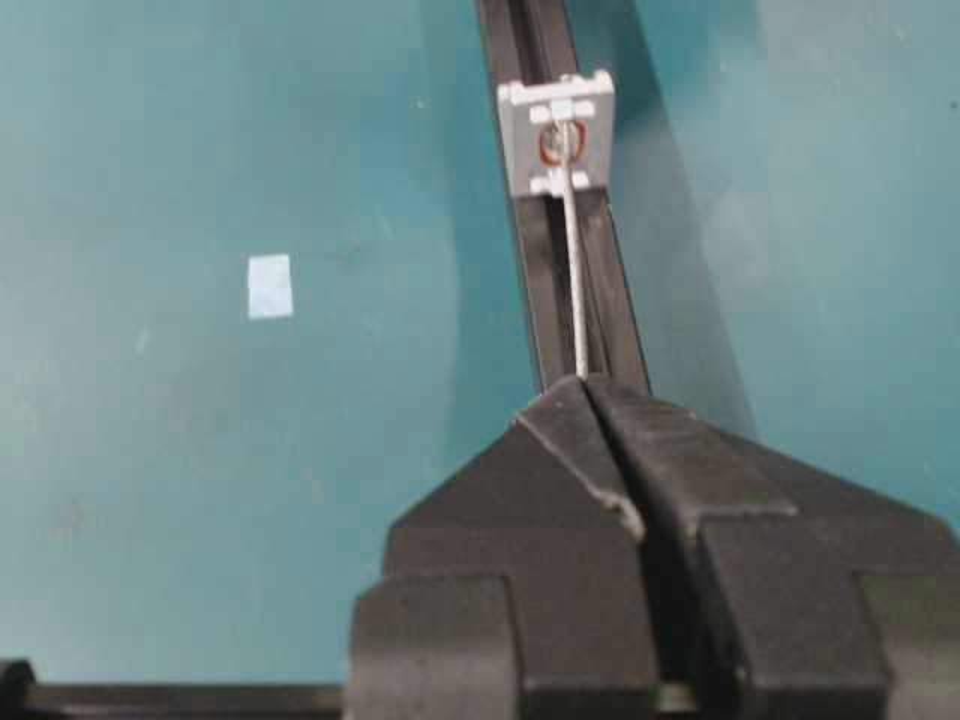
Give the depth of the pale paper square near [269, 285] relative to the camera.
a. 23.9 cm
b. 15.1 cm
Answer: a
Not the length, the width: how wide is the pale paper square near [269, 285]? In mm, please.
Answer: 11 mm
